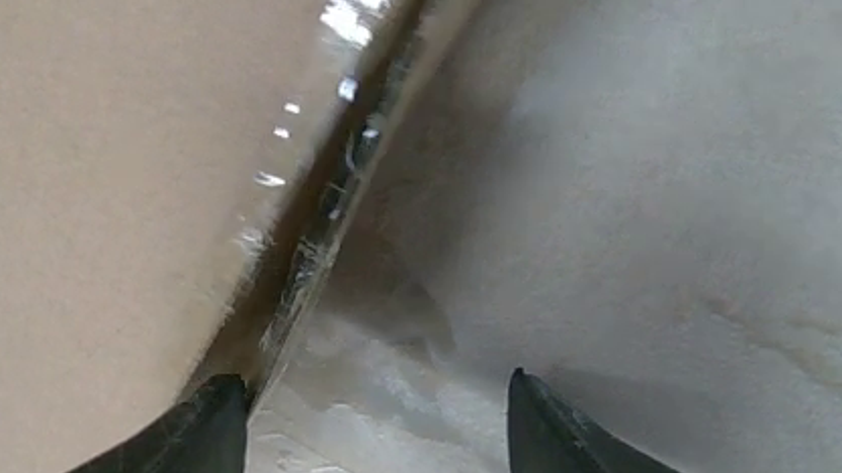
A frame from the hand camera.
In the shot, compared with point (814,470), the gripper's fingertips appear higher.
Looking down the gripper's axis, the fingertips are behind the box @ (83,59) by 2.3 cm.
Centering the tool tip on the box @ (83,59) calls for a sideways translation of 4.5 cm left.
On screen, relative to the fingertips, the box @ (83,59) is higher.
